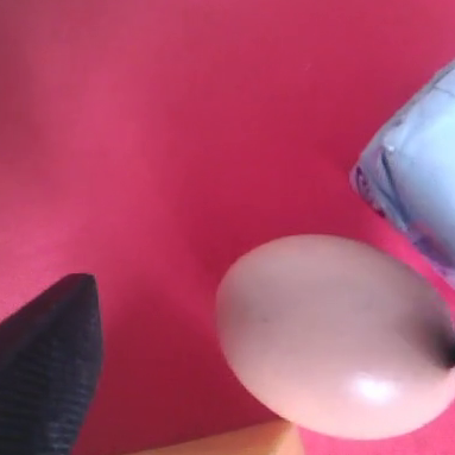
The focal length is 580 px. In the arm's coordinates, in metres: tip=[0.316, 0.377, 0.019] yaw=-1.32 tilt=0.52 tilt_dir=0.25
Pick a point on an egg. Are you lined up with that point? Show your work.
Egg: pixel (333, 349)
Where the gripper would land: (283, 316)
Gap right in the image: about 0.011 m
Gap up in the image: about -0.007 m
Image right, in the arm's axes = (cos(yaw), sin(yaw)) = (cos(-1.32), sin(-1.32)) = (0.248, -0.969)
Image up, in the arm's axes = (-sin(yaw), cos(yaw)) = (0.969, 0.248)
Move = gap right * image right + gap up * image up = 0.011 * (0.248, -0.969) + (-0.007) * (0.969, 0.248) = (-0.004, -0.012) m
Goal = tip + move = (0.316, 0.377) + (-0.004, -0.012) = (0.312, 0.365) m
Length of the move = sqrt((-0.004)^2 + (-0.012)^2) = 0.013 m
Lined up (within 0.02 m)? 0.013 < 0.02, so yes
